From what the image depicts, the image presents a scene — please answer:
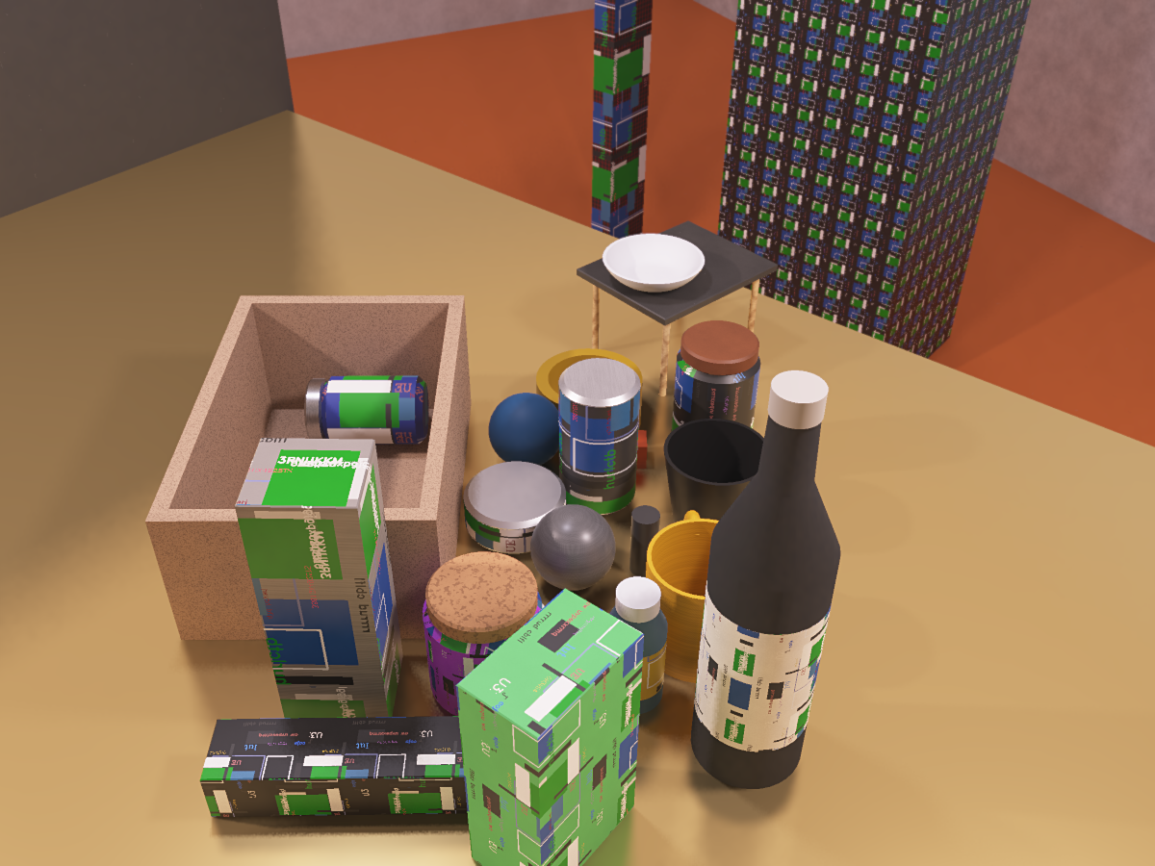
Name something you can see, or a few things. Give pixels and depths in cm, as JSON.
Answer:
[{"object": "bowl", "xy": [653, 262], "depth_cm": 111.7}, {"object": "box", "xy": [551, 736], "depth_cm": 60.5}]

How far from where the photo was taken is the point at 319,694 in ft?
2.559

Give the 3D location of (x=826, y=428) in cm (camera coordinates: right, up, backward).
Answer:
(23.3, 0.4, -107.6)

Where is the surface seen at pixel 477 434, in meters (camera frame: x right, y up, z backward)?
(-0.092, -0.001, -1.066)

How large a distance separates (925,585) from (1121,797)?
21.2cm

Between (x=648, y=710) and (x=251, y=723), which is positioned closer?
(x=251, y=723)

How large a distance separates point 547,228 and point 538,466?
49.6 centimetres

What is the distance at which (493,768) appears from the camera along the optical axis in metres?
0.641

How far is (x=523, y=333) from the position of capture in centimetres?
120.3

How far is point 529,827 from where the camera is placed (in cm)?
64.8

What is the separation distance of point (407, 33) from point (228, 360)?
350.5 cm

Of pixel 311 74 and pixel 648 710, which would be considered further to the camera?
pixel 311 74

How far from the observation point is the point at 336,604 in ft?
2.383

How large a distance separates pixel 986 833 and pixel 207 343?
85.7 cm

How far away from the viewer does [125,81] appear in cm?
145.9

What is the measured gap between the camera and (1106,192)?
3.061m

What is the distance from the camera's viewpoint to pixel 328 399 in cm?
100.8
